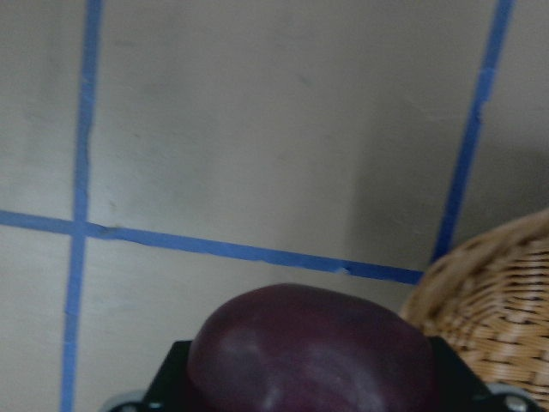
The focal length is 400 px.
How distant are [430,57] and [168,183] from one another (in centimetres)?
17.7

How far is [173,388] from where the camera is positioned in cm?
12.0

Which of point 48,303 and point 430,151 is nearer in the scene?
point 430,151

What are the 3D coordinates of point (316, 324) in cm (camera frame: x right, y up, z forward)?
(1.4, -4.0, 13.6)

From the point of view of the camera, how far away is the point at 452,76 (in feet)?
0.783

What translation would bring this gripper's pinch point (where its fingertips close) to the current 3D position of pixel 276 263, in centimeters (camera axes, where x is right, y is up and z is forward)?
(-1.2, 1.9, 10.4)

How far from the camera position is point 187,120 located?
0.246m

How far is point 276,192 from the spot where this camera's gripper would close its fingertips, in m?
0.116

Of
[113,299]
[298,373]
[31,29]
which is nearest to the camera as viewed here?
[298,373]

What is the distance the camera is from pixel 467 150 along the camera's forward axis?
0.248m

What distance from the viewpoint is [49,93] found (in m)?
0.243

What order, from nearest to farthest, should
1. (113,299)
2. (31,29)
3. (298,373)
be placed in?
(298,373)
(31,29)
(113,299)

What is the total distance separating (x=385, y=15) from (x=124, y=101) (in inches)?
6.44

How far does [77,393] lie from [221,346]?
0.213 metres

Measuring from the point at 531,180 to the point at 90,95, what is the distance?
27.9 centimetres

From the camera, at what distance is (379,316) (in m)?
0.140

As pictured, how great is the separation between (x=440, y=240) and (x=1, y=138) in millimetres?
287

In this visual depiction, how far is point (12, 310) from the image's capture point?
0.273 m

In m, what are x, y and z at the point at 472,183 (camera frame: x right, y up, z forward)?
(0.124, 0.014, 0.252)

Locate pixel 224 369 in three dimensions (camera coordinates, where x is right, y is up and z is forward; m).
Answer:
(-0.018, -0.056, 0.136)

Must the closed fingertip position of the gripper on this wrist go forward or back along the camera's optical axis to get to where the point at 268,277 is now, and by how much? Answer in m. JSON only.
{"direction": "forward", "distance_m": 0.106}

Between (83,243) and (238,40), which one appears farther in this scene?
(83,243)

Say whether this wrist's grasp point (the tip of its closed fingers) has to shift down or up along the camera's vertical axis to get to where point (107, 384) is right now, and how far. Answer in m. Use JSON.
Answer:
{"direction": "down", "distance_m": 0.070}

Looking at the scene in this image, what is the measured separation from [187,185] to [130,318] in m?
0.101

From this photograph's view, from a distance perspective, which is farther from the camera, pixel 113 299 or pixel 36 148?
pixel 113 299

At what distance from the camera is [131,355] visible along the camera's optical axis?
10.99 inches

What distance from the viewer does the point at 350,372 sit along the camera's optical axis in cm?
13.0
